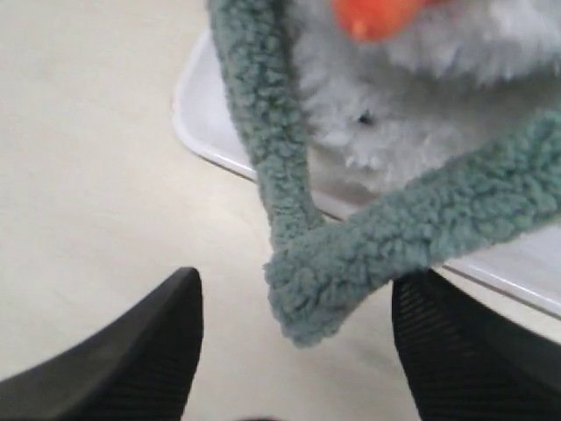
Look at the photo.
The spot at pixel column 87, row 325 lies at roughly 24.1 centimeters from the camera.
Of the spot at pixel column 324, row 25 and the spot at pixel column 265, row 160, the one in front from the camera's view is the spot at pixel column 324, row 25.
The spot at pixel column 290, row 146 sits 14.1 centimeters from the camera.
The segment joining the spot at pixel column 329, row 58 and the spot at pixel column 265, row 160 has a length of 3.8 centimeters.
